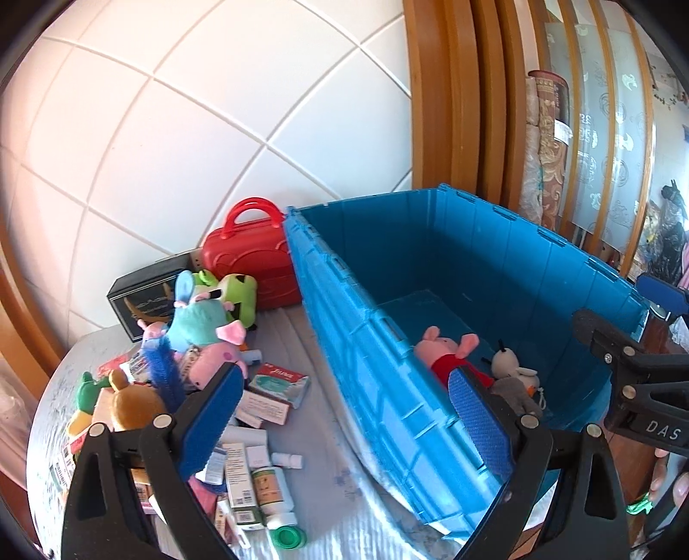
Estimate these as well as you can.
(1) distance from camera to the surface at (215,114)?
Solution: ~52.6 centimetres.
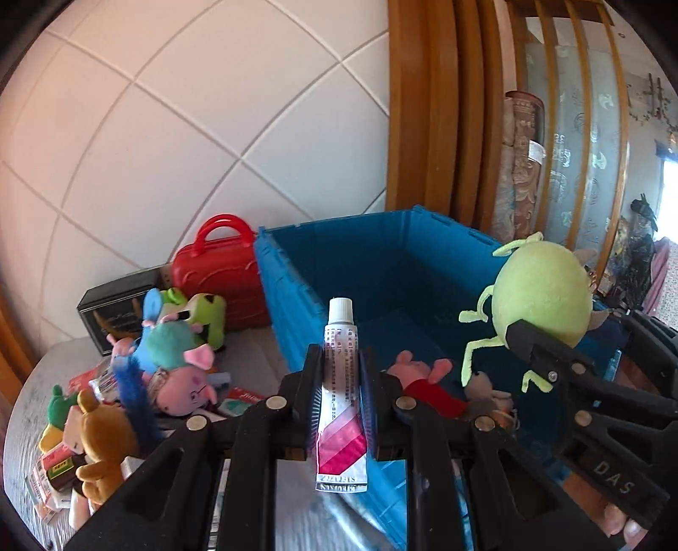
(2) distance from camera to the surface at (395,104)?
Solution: ~60.2 centimetres.
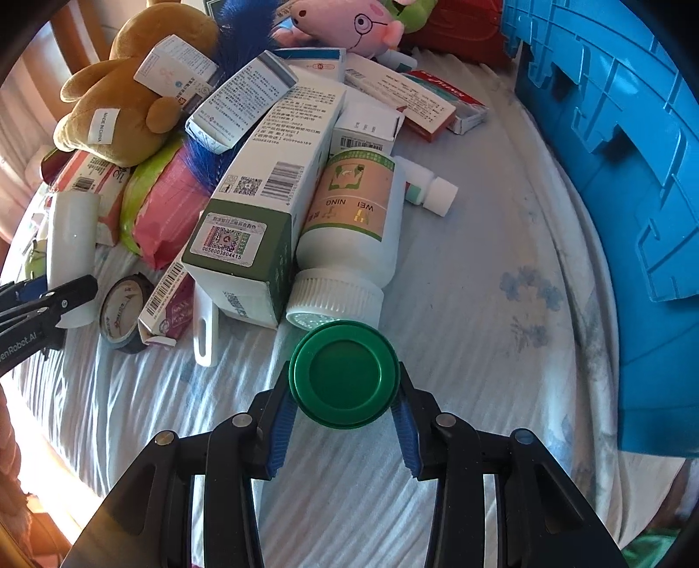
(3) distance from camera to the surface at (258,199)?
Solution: ~9.6 centimetres.
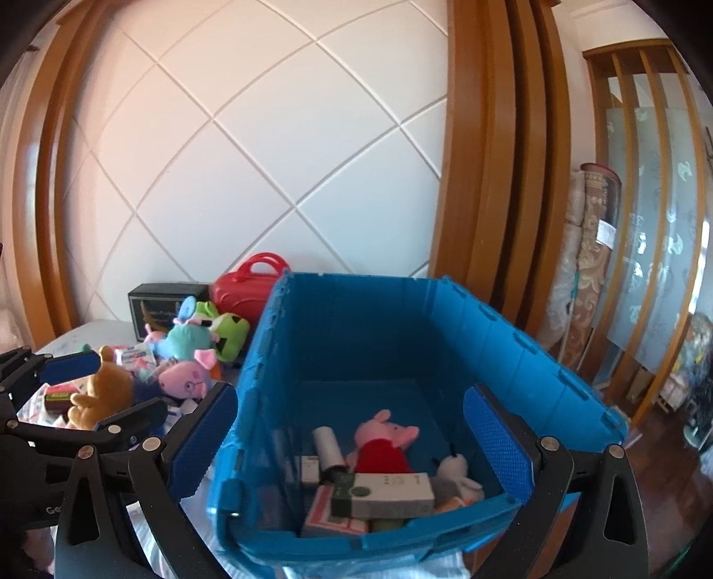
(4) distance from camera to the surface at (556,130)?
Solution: ~60.0 centimetres.
